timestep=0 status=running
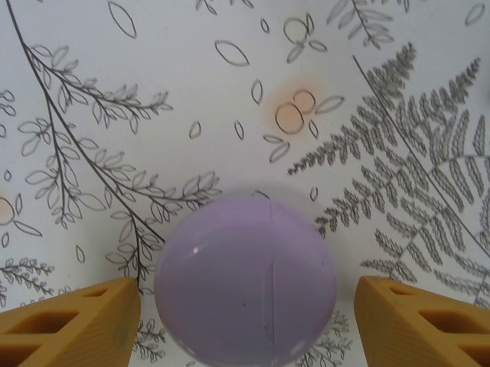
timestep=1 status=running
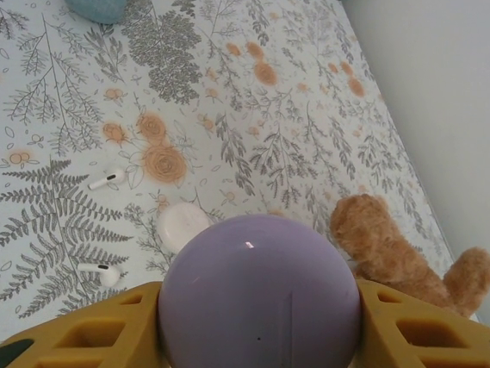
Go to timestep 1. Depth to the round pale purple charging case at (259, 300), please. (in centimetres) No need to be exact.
7 cm
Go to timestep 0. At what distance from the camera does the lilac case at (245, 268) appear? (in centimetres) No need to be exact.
8 cm
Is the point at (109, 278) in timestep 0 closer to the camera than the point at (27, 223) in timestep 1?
Yes
